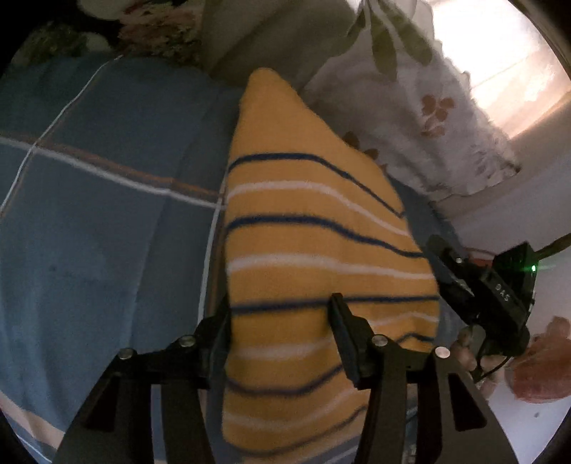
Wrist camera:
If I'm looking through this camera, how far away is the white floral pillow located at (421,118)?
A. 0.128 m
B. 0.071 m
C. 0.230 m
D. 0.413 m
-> C
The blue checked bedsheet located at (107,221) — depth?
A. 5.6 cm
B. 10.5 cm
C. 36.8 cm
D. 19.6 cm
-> B
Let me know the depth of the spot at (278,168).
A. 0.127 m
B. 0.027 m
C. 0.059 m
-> A
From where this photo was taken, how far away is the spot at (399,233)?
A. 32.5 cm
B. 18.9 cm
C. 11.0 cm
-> B
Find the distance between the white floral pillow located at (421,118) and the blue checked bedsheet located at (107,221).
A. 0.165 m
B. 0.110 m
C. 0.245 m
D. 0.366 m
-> D
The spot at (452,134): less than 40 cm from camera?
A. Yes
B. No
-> A
